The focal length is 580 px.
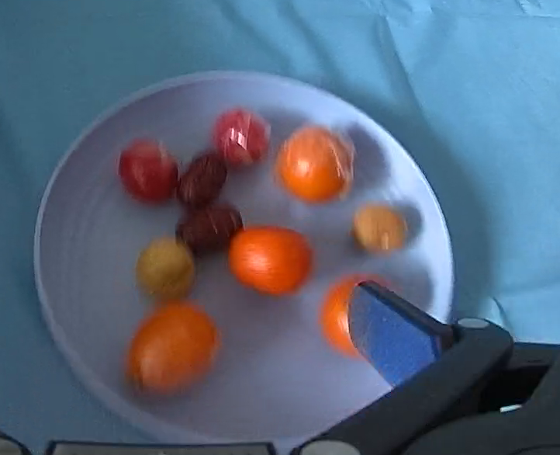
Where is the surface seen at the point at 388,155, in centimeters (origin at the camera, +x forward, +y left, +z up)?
(30.8, -5.9, 3.7)

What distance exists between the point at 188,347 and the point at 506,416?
175 millimetres

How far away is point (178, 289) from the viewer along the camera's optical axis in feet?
0.853

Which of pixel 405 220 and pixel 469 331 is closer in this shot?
pixel 469 331

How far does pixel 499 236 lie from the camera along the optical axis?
32.1 centimetres

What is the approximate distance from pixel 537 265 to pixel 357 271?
11.6cm

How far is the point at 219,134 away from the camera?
0.972 feet

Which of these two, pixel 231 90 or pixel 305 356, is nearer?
pixel 305 356

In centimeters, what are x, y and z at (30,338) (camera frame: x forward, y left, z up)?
(24.0, 11.0, -5.3)

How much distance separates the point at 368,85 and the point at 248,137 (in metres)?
0.109

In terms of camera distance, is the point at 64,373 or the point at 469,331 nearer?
the point at 469,331

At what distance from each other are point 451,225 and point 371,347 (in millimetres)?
202

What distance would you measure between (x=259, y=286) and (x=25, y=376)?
0.113 m

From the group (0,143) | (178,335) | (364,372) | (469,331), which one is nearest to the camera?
(469,331)

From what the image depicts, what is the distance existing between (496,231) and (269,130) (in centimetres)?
14.5

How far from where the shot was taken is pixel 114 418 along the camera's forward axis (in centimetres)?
23.2

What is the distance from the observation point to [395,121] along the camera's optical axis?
35.1 cm

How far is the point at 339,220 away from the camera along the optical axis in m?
0.300

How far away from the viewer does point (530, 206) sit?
0.336 m

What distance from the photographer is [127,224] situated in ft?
0.906

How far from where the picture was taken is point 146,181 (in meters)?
0.276

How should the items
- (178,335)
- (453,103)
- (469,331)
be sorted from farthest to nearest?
(453,103) → (178,335) → (469,331)

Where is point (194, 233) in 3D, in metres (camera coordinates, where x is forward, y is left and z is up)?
(0.269, 0.040, -0.003)
